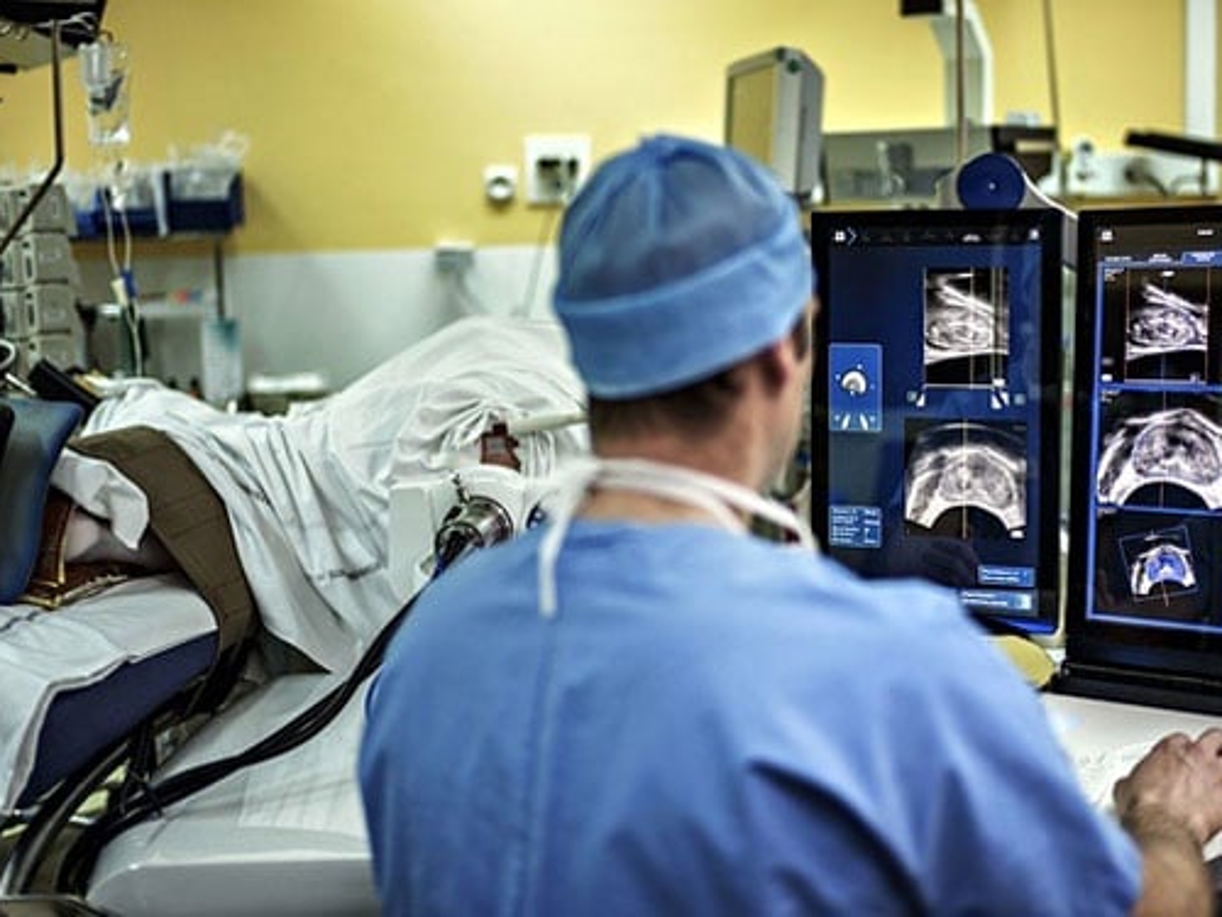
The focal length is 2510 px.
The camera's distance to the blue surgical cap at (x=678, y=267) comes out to 6.8 feet.
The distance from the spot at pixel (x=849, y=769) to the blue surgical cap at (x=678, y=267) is 1.4 feet.
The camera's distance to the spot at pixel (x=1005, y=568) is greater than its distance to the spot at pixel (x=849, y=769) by 3.0 feet.
